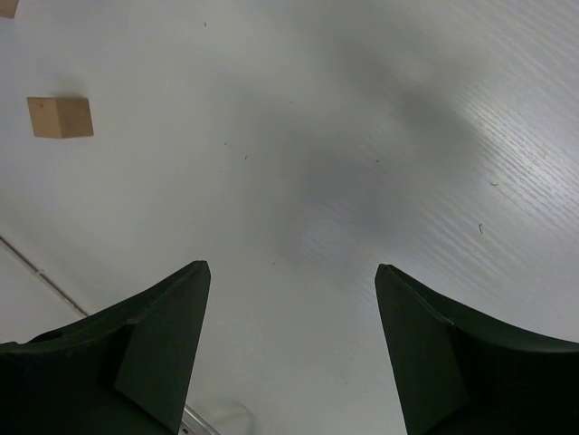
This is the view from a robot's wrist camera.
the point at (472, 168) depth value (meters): 0.206
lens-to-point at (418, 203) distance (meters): 0.222
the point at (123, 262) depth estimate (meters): 0.326
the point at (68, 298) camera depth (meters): 0.370
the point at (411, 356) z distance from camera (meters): 0.105
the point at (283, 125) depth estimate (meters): 0.236
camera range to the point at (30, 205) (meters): 0.347
